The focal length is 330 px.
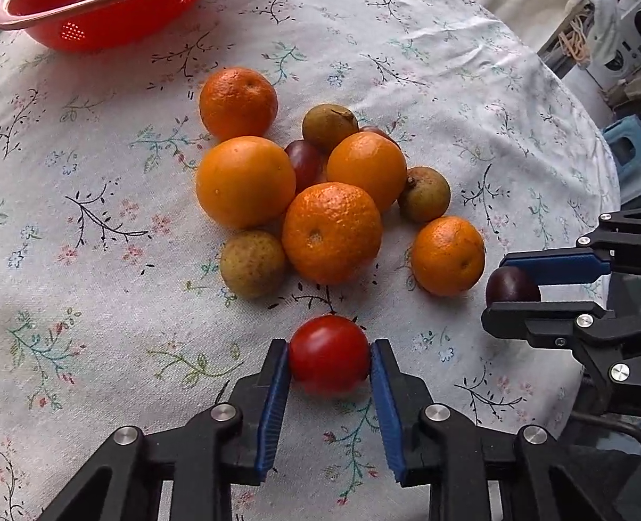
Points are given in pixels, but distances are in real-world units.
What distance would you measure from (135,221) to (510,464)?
6.38 inches

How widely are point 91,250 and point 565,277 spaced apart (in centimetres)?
22.6

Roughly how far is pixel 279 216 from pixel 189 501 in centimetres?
10.5

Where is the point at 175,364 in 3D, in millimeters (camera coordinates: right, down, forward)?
(-57, 40, 115)

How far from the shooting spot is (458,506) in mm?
46

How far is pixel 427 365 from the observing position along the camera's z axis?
14.6cm

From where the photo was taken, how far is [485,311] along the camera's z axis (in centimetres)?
13.4

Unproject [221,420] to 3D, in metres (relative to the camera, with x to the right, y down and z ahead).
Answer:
(-0.025, 0.041, 0.074)

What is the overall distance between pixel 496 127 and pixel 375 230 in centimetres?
17.3

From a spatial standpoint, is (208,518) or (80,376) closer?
(208,518)

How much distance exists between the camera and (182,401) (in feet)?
0.365

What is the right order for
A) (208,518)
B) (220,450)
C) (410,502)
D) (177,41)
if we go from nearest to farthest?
(208,518) → (220,450) → (410,502) → (177,41)

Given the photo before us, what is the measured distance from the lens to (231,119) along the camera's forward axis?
13.2cm

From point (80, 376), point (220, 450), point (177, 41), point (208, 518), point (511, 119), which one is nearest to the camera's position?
point (208, 518)

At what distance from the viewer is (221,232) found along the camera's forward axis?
139 mm

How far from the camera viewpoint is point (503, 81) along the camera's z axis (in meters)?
0.244

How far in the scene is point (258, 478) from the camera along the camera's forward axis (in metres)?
0.065

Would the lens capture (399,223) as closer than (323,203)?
No

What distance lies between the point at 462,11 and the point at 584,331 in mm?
399

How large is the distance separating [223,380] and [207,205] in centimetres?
6.7

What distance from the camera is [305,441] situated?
0.398 ft

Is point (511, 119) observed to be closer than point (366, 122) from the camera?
No

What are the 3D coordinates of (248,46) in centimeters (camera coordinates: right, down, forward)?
(-4.8, -13.9, 17.7)
